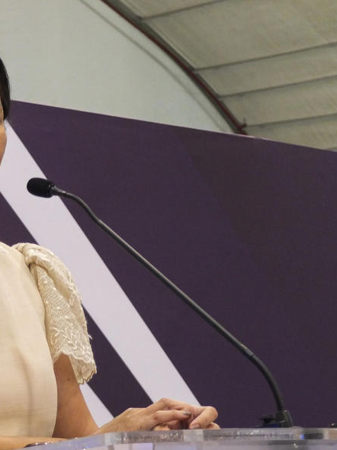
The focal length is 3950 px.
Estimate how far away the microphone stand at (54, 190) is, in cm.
474.6
